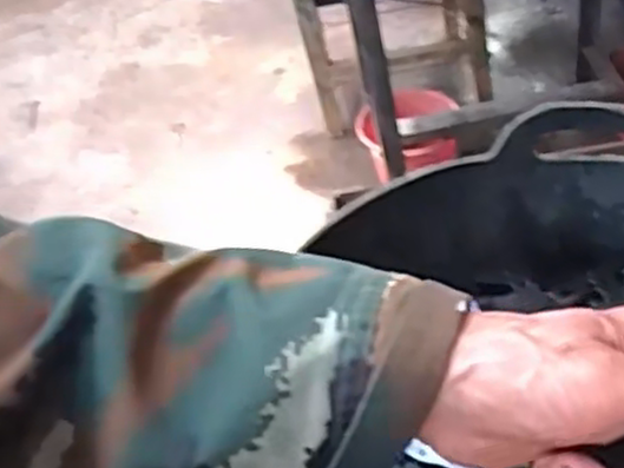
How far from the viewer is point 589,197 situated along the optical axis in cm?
60.8

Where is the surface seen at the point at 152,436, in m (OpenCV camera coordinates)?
(-0.056, 0.073, 0.339)

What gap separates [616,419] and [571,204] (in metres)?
0.35

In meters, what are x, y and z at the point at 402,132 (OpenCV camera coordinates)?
(0.194, -0.217, 1.786)

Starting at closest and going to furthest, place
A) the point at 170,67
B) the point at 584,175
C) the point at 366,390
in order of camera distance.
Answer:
the point at 366,390 < the point at 584,175 < the point at 170,67

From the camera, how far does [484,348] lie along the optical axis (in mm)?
307

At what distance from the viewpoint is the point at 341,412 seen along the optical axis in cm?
32.2

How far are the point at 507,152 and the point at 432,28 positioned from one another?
185.1 centimetres

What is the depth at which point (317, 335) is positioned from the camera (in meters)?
0.32

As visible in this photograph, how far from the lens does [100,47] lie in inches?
112.09

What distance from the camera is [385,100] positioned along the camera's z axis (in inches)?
62.17

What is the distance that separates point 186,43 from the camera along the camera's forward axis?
9.216 ft

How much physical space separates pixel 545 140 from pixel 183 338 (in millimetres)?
343

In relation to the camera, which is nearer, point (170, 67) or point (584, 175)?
point (584, 175)

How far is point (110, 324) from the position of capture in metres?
0.34

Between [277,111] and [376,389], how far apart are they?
1914 millimetres

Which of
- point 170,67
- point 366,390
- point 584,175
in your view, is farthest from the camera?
point 170,67

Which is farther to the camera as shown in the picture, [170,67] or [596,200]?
[170,67]

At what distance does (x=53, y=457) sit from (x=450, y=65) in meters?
1.75

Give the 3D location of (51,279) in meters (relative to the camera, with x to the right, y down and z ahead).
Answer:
(-0.097, 0.016, 0.349)

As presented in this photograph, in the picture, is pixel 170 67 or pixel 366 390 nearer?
pixel 366 390

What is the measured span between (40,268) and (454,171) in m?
0.34

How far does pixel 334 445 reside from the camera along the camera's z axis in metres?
0.32
